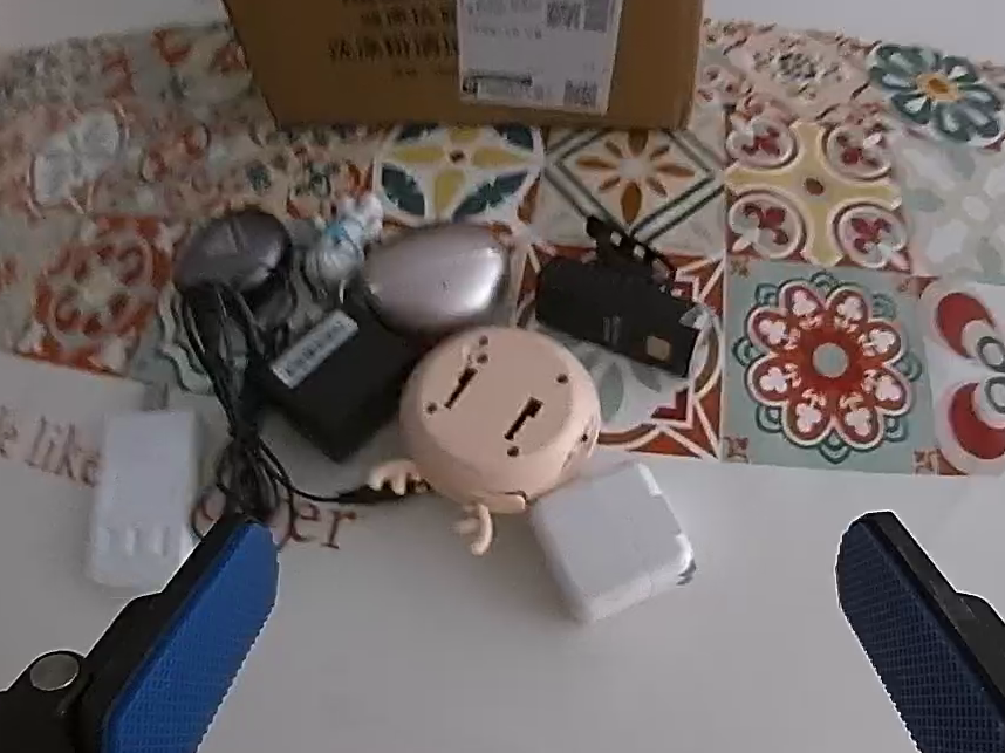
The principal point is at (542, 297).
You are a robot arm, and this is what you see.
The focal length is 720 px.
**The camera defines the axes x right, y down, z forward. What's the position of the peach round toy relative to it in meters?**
(-0.020, 0.033, 0.251)

